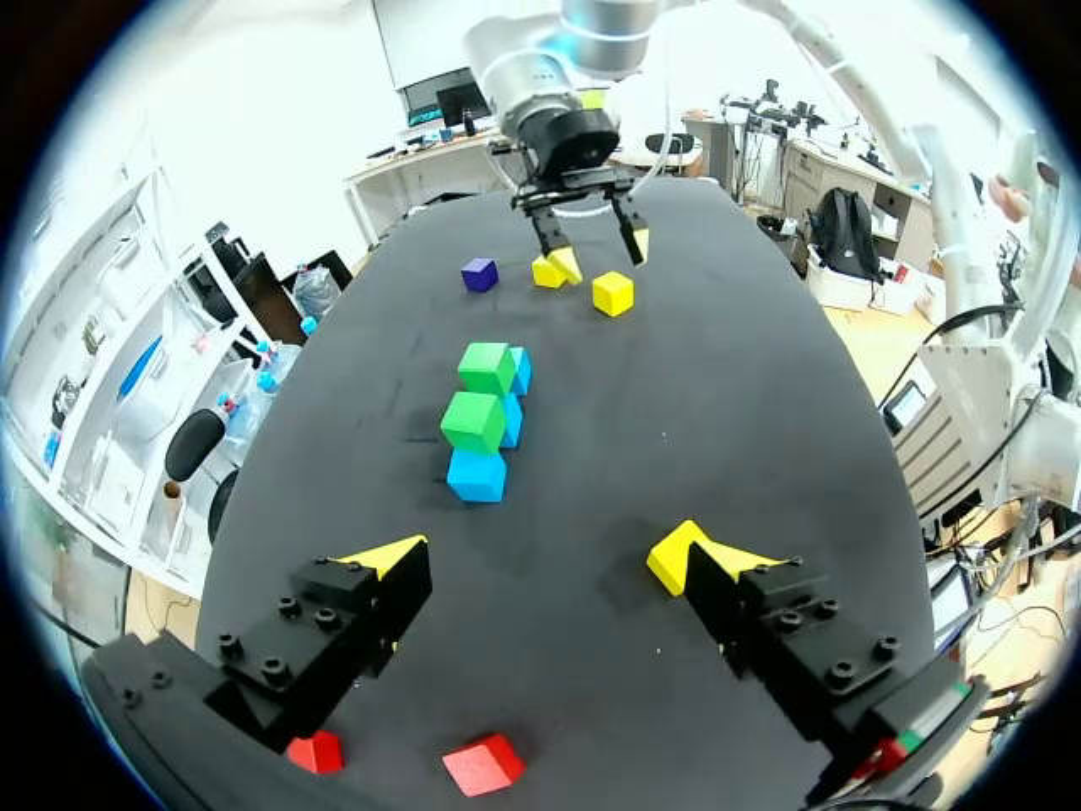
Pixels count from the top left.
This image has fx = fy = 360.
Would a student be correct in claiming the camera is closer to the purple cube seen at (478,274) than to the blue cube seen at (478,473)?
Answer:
no
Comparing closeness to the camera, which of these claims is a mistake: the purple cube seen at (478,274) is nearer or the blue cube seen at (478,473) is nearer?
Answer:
the purple cube is nearer
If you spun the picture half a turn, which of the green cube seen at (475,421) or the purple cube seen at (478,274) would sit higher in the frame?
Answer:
the green cube
